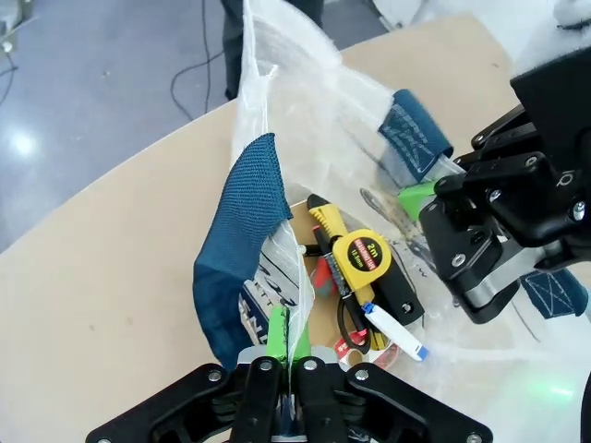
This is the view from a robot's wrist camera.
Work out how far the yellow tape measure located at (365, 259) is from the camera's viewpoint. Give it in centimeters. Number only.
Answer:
31.8
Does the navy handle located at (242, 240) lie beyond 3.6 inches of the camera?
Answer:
Yes
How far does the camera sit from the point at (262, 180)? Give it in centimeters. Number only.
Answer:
13.3
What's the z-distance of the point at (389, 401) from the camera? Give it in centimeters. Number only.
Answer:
8.6
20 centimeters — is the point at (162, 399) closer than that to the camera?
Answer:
Yes
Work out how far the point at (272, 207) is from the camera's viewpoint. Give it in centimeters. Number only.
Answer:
13.6
